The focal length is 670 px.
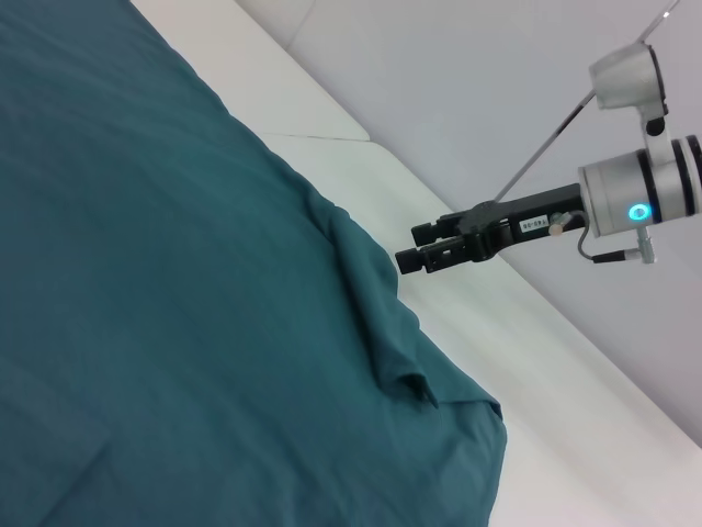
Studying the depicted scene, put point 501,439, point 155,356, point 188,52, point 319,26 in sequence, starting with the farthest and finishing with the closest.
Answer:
point 319,26 > point 188,52 > point 501,439 > point 155,356

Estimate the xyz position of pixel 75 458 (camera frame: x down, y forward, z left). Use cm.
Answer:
(7.8, 27.7, 11.0)

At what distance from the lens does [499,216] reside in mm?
542

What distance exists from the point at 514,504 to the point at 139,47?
517mm

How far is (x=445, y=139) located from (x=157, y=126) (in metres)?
0.44

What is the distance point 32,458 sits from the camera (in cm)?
26.6

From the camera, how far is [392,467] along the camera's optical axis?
398 millimetres

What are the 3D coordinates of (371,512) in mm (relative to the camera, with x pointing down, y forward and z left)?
(131, 359, -15)

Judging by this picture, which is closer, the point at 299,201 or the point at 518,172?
the point at 299,201

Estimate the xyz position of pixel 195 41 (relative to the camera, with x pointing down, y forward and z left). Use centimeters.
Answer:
(-25.6, 76.0, 16.7)

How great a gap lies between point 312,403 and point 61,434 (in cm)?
15.2

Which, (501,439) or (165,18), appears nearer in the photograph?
(501,439)

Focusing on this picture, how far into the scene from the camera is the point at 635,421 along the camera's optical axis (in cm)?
71.2

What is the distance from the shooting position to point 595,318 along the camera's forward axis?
815 millimetres

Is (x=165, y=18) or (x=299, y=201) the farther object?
(x=165, y=18)

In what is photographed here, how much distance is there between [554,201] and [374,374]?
0.20m

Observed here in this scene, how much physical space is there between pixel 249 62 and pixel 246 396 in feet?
1.85

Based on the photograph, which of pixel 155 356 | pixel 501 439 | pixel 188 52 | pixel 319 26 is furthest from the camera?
pixel 319 26

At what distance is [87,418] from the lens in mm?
295

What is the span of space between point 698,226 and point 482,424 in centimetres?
41.4

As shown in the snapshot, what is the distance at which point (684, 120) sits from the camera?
28.76 inches

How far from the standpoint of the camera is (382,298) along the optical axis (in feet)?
1.74

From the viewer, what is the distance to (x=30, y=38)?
0.53 meters
